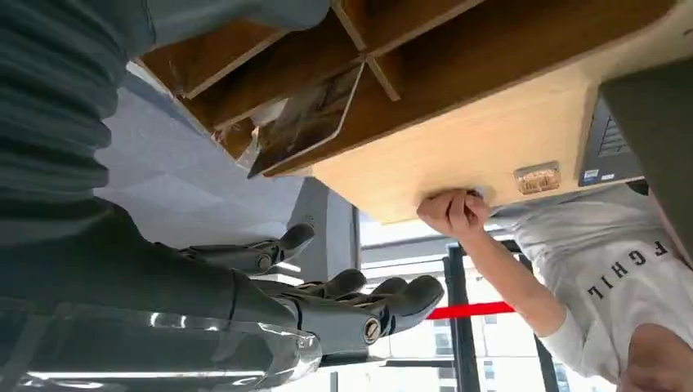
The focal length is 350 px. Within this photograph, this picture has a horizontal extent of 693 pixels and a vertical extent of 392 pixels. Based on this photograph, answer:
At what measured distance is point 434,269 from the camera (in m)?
3.718

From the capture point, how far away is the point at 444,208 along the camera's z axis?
21.98 inches

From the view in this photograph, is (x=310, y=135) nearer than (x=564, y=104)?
Yes

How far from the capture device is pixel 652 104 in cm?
29.0

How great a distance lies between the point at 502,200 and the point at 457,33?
0.513 meters

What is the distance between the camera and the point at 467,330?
3.187 metres

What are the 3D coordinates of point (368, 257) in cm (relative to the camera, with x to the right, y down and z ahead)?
(22.1, 62.2, 371.8)

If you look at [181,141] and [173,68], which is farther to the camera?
[181,141]

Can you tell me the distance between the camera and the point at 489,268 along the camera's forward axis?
69.0 centimetres

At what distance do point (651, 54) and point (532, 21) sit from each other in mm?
258

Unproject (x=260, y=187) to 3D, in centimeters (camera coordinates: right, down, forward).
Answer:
(-56.2, -7.2, 229.5)

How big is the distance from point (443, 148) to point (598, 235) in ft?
2.116

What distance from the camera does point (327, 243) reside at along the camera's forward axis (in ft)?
4.520

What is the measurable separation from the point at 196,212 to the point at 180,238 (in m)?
0.798

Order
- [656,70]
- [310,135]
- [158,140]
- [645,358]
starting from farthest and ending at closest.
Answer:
[158,140], [645,358], [656,70], [310,135]

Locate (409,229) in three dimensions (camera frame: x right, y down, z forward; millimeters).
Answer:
(560, 284, 3201)

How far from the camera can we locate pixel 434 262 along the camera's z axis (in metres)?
3.644

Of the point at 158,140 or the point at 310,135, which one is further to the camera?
the point at 158,140

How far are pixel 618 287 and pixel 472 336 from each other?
2.657 metres

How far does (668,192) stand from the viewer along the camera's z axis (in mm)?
239

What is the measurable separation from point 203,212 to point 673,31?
9.131ft

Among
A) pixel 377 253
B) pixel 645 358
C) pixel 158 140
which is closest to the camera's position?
pixel 645 358

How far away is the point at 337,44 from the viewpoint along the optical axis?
0.157 metres
